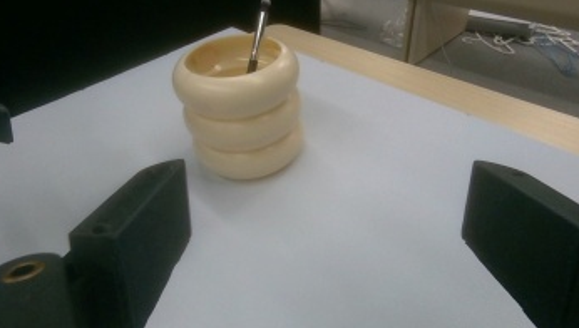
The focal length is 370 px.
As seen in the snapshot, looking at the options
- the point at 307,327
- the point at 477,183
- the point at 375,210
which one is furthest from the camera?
the point at 375,210

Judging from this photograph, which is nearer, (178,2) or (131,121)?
(131,121)

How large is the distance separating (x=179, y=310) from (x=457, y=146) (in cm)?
27.4

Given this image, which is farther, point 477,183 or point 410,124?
point 410,124

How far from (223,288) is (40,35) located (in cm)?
89.9

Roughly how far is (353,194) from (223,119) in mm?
123

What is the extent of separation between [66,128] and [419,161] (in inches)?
14.89

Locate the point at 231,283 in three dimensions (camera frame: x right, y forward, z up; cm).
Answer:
(-4.0, 25.3, -8.2)

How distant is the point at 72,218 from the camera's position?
12.06 inches

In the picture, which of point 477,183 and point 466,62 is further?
point 466,62

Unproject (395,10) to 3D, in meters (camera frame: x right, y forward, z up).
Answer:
(0.703, 2.361, 1.012)

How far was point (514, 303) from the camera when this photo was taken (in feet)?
0.751

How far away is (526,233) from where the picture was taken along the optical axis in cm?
7.7

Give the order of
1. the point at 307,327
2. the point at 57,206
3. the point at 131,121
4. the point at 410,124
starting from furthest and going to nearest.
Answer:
the point at 131,121 > the point at 410,124 > the point at 57,206 > the point at 307,327

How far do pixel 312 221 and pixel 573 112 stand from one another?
1710 millimetres

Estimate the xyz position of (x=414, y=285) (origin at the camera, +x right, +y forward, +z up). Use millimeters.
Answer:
(83, 243, -81)

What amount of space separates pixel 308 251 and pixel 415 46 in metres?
1.770

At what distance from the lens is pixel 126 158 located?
0.360 meters

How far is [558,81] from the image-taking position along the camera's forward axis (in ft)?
5.536

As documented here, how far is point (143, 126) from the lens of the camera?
15.71 inches

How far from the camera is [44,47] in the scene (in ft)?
2.842

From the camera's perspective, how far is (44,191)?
1.090ft

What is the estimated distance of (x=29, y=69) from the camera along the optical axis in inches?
33.94
